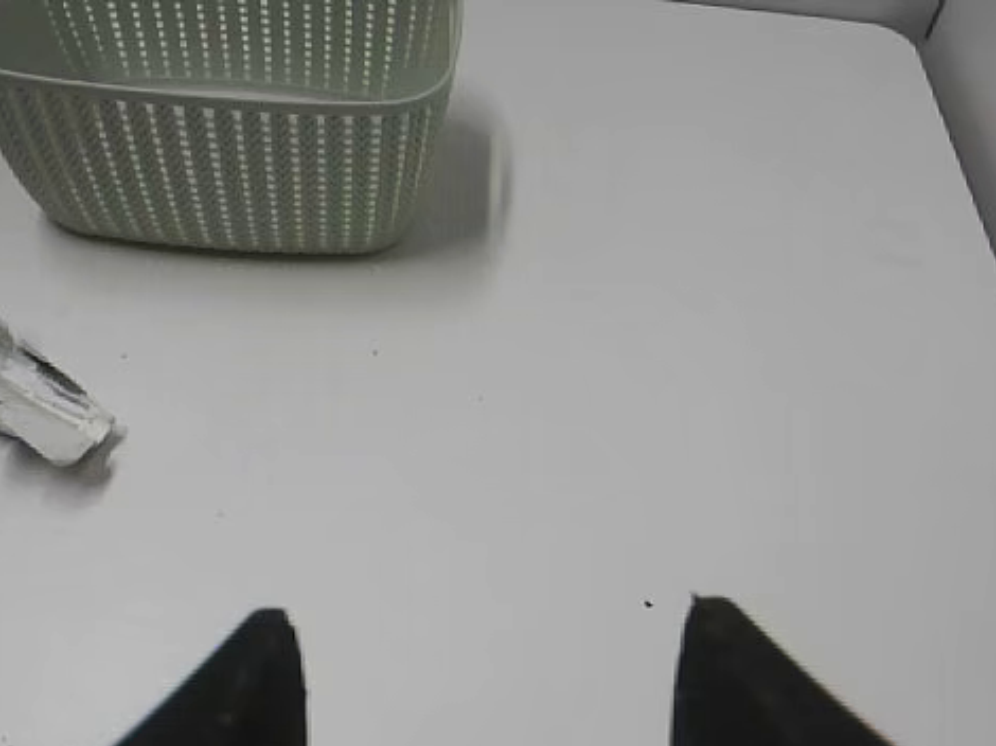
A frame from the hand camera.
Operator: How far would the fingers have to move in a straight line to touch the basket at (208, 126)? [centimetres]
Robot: 35.4 cm
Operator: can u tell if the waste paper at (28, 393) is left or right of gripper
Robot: Left
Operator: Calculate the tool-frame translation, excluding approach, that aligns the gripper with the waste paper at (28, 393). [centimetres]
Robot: 17.6 cm to the left, 6.8 cm down
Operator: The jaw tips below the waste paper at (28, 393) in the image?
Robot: Yes
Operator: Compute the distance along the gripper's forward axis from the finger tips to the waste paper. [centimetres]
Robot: 28.8 cm
